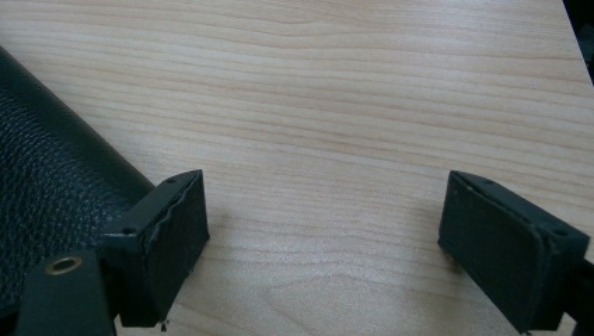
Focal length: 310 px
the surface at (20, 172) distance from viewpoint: 0.093 m.
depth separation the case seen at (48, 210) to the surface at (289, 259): 0.021 m.
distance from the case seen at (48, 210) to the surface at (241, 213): 0.052 m.
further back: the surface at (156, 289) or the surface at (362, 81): The surface at (362, 81).
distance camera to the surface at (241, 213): 0.105 m.
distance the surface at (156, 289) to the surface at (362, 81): 0.111 m.
